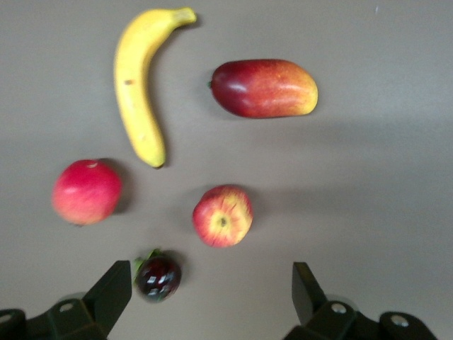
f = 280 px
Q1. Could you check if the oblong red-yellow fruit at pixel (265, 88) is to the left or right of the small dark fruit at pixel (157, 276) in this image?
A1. Right.

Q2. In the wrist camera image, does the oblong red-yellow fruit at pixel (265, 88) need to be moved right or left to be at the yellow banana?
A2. Left.

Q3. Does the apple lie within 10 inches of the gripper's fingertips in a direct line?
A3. Yes.

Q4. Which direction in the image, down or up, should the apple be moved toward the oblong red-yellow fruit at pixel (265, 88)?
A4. Up.

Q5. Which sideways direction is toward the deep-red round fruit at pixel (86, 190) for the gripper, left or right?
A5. Left.

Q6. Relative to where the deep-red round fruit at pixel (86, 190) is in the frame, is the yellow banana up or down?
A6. Up.

